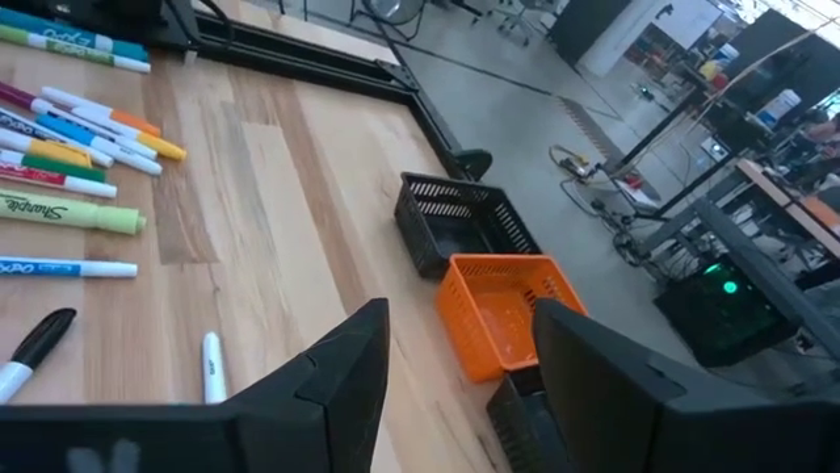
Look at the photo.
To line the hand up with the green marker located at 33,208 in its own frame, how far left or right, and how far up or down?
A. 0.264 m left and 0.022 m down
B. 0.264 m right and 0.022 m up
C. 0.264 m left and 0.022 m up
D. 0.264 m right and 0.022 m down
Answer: A
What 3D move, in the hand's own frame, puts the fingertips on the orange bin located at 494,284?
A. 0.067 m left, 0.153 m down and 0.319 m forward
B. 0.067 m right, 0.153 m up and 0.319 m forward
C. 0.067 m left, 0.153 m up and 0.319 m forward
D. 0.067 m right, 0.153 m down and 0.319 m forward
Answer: D
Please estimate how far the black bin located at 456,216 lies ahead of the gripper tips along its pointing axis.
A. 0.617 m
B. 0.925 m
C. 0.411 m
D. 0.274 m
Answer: C
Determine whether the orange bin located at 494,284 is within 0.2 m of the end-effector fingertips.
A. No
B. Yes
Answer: A
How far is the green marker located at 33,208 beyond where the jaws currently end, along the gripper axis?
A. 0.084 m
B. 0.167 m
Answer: B
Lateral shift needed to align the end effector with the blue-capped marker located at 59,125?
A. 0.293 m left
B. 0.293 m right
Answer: A
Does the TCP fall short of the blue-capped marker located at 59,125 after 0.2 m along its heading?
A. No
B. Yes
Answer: B
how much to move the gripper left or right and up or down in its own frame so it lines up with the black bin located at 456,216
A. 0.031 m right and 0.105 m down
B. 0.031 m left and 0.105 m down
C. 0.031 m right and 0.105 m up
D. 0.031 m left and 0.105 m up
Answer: A
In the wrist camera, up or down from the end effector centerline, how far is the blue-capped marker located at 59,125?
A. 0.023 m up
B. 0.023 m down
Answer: A
